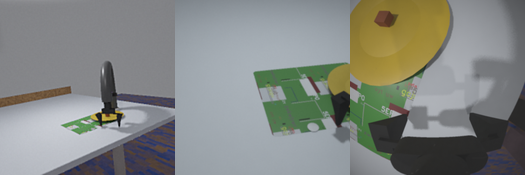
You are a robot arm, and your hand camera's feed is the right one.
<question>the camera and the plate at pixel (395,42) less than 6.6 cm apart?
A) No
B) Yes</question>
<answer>A)</answer>
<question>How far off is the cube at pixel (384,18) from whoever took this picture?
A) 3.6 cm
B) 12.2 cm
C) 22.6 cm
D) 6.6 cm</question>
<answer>B)</answer>
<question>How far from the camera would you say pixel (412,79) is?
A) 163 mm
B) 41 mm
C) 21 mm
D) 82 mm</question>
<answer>A)</answer>
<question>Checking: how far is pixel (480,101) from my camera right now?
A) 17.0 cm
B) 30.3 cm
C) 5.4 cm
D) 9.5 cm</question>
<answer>A)</answer>
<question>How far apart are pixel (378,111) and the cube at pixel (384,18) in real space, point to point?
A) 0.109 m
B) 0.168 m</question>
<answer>B)</answer>
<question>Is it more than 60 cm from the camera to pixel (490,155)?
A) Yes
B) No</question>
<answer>A)</answer>
